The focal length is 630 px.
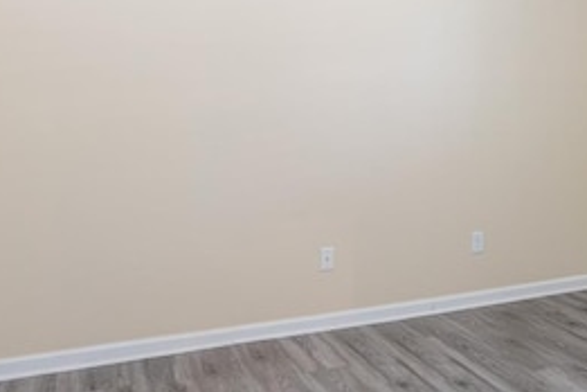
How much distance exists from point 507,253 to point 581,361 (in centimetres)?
100

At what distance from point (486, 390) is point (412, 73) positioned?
171 cm

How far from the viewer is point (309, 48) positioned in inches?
128

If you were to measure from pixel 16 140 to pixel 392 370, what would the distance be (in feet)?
6.24

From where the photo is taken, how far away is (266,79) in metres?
3.22

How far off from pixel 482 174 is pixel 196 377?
186cm

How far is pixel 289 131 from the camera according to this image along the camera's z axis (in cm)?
327

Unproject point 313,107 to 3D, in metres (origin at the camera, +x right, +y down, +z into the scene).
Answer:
(0.12, -0.46, 3.29)

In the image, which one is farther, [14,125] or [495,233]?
[495,233]

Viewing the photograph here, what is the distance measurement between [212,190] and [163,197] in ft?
0.73

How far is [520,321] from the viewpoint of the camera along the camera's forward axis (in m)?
3.34

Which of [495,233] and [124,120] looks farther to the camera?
[495,233]

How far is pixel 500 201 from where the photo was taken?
3.63 m

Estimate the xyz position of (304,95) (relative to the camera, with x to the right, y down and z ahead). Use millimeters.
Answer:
(77, -517, 3270)

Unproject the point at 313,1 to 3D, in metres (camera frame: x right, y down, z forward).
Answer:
(0.12, -1.00, 3.23)

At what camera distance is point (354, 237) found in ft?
11.2

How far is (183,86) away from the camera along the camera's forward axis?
3121 mm

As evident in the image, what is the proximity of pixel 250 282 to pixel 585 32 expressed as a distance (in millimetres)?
2514

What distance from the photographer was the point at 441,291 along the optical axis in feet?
11.7

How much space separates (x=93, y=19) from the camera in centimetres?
300
